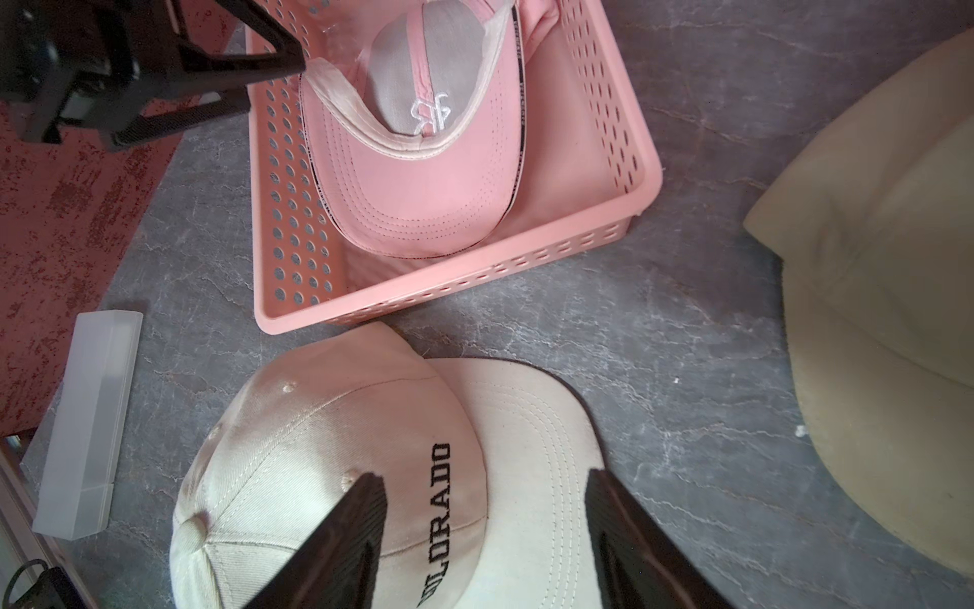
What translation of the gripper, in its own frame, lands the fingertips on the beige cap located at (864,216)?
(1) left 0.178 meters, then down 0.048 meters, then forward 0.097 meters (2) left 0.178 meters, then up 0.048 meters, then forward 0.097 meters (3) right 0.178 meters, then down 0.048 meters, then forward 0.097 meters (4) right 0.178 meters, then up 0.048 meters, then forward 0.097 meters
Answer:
4
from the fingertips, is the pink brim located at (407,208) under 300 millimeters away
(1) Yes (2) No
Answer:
1
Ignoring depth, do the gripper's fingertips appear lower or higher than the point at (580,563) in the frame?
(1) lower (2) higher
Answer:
2
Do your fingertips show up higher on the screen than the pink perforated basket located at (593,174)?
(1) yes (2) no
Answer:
2
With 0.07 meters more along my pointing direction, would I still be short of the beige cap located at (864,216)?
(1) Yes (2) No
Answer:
1
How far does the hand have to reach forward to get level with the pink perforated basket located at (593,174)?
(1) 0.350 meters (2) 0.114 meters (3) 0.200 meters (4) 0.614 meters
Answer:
3
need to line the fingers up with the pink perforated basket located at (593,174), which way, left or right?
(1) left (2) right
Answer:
2
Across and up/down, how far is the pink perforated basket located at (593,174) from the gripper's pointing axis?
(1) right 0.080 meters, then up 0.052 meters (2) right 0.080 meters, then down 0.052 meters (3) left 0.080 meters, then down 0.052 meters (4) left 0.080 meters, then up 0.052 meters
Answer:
1
